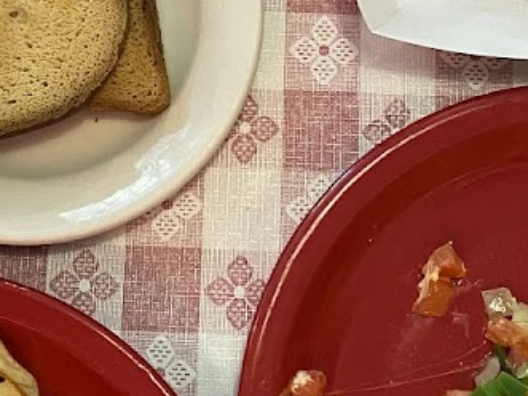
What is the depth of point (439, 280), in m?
0.59
